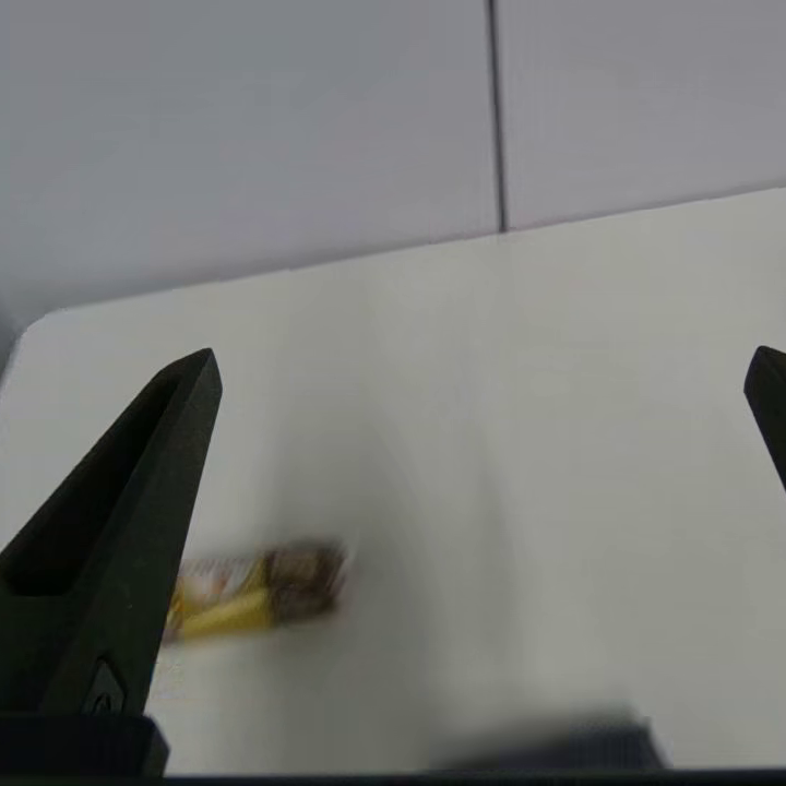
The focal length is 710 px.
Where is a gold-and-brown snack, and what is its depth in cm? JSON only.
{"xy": [255, 588], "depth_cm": 33.6}
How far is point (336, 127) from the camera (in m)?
0.472
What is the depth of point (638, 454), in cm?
39.8
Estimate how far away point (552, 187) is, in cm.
52.8
